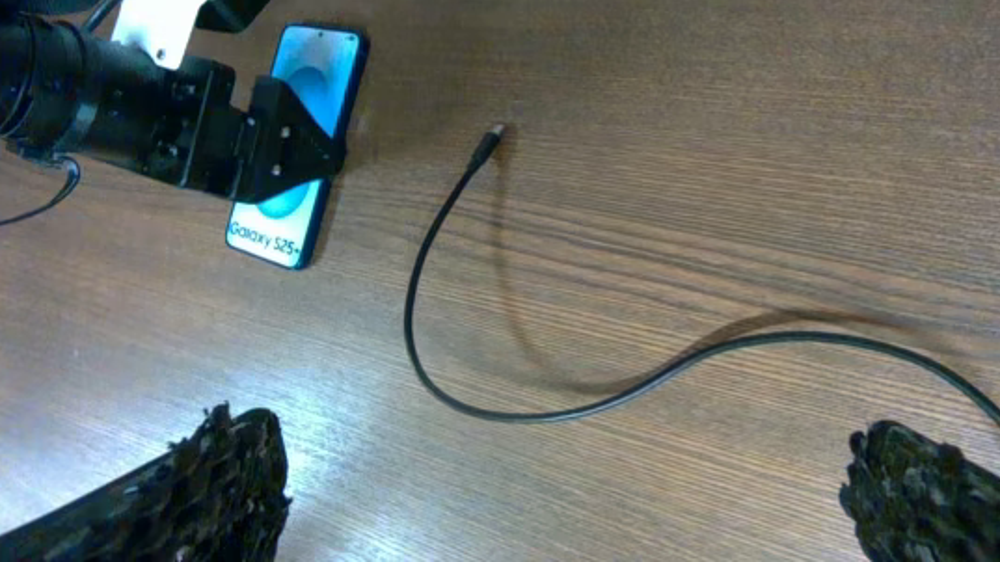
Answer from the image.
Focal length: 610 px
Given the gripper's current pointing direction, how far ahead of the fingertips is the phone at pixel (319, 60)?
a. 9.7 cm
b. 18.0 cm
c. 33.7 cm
c.
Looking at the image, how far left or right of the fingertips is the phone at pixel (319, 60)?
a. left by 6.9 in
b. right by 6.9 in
a.
